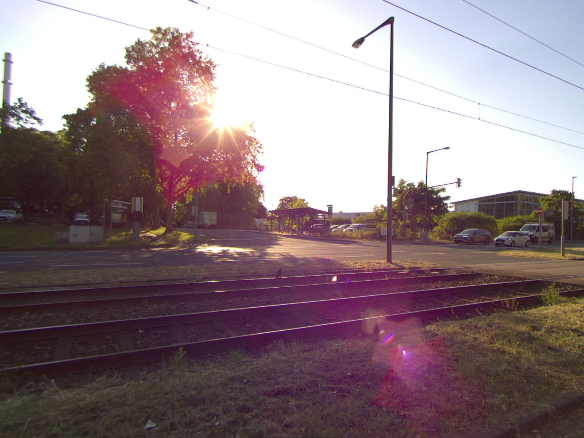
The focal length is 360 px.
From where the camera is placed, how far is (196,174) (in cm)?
3679

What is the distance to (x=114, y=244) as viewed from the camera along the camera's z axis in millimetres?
24328

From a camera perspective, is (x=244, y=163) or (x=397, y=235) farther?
(x=244, y=163)

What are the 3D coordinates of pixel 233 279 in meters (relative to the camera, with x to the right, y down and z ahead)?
(-1.55, 1.55, 9.64)

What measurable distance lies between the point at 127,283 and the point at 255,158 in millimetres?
38039

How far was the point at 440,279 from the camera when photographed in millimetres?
10549

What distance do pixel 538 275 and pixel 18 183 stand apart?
63985mm

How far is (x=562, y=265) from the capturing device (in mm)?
13696

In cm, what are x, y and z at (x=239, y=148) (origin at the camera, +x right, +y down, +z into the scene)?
(-554, -732, 3874)

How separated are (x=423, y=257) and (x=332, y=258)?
472 centimetres

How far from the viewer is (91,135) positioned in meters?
27.3

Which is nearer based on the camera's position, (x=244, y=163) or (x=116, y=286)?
(x=116, y=286)

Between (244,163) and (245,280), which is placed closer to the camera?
(245,280)

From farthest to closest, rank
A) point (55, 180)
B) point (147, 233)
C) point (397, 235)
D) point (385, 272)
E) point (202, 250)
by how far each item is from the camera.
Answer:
1. point (55, 180)
2. point (397, 235)
3. point (147, 233)
4. point (202, 250)
5. point (385, 272)

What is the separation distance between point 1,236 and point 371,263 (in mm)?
24281

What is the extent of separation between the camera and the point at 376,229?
41408 mm

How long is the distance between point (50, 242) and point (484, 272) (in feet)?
79.1

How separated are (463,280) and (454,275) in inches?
47.2

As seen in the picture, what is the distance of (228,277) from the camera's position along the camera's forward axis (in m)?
10.2

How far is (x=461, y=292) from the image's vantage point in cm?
863

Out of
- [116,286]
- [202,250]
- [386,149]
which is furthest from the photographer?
[202,250]

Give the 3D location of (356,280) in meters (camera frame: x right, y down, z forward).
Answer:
(1.75, 1.62, 9.69)

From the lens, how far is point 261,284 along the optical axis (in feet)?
31.4
